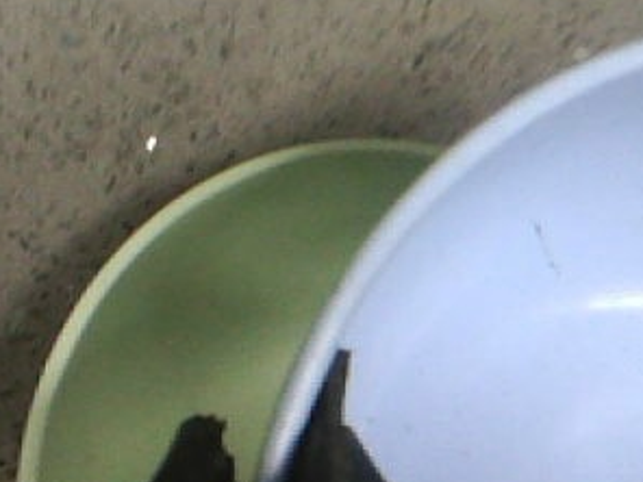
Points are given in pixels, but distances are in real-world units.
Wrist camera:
<question>From point (x=326, y=344), how far is point (x=227, y=413)?</question>
<answer>11.9 cm</answer>
<question>Is point (x=326, y=344) at less than 14 cm from the camera? Write 1 for yes and 0 for no.</question>
<answer>1</answer>
<question>does the camera sit more than 40 cm from point (x=174, y=305)
Write 1 for yes and 0 for no.</question>
<answer>0</answer>
<question>Range to point (x=290, y=179)?</question>
<answer>19.9 cm</answer>
<question>Compute the norm of the vector from point (x=433, y=189) to point (x=492, y=174).</question>
<answer>1.9 cm</answer>
<question>In this image, is point (x=492, y=174) over 20 cm away from the camera? Write 1 for yes and 0 for no.</question>
<answer>0</answer>
<question>Give me the range from the camera to point (x=227, y=413).</question>
<answer>22.9 cm</answer>
<question>Depth reading at point (x=433, y=189)?</question>
<answer>12.1 cm</answer>
